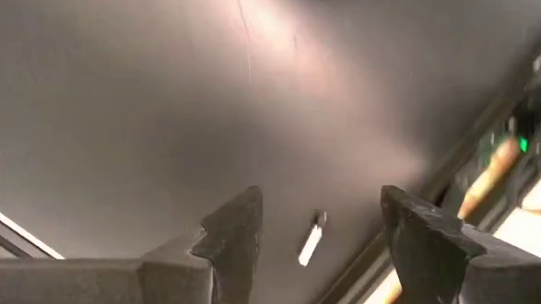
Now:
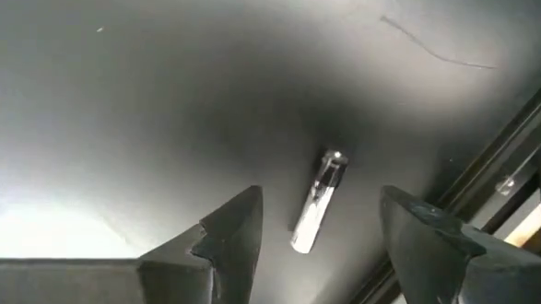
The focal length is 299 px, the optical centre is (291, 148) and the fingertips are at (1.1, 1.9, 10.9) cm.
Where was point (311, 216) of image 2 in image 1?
[310, 241]
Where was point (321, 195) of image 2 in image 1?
[317, 231]
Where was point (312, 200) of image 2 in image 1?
[313, 233]
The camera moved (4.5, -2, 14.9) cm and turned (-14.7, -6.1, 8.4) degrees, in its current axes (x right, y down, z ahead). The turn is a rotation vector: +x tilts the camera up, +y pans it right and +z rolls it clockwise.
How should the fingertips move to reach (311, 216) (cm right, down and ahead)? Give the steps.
In image 1: (310, 241)
Lens distortion: small
With the camera's turn undone = (310, 241) rotated by (14.7, 6.1, -8.4) degrees = (348, 156)
Disparity in y = 156 - 216 = -60 px
Pixels from centre = 156 - 148 = 8 px
Depth = (focal length * move down - pixels from centre * move ahead) / disparity = (299 * (-2) - 8 * 14.9) / (-60) = (-598 - 119.2) / (-60) = -717.2 / (-60) = 12.0 cm
Right of the camera = (x - centre x) * depth / focal length = (311 - 291) * 12.0 / 299 = 0.8 cm
Down from the camera = (y - centre y) * depth / focal length = (216 - 148) * 12.0 / 299 = 2.7 cm
From the fingertips = (right, down, depth) - fingertips = (0.8, 2.7, 12.0) - (1.1, 1.9, 10.9) = (-0.3, 0.8, 1.1) cm
Between the fingers? maybe
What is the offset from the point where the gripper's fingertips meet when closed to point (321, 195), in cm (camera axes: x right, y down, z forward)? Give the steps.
In image 1: (317, 231)
Lens distortion: small
With the camera's turn undone = (317, 231) rotated by (14.7, 6.1, -8.4) degrees = (354, 146)
Disparity in y = 146 - 195 = -49 px
Pixels from centre = 146 - 148 = -2 px
Depth = (focal length * move down - pixels from centre * move ahead) / disparity = (299 * (-2) - (-2) * 14.9) / (-49) = (-598 - (-29.8)) / (-49) = -568.2 / (-49) = 11.6 cm
Right of the camera = (x - centre x) * depth / focal length = (321 - 291) * 11.6 / 299 = 1.2 cm
Down from the camera = (y - centre y) * depth / focal length = (195 - 148) * 11.6 / 299 = 1.8 cm
From the fingertips = (right, down, depth) - fingertips = (1.2, 1.8, 11.6) - (1.1, 1.9, 10.9) = (0.1, -0.1, 0.7) cm
Between the fingers? maybe
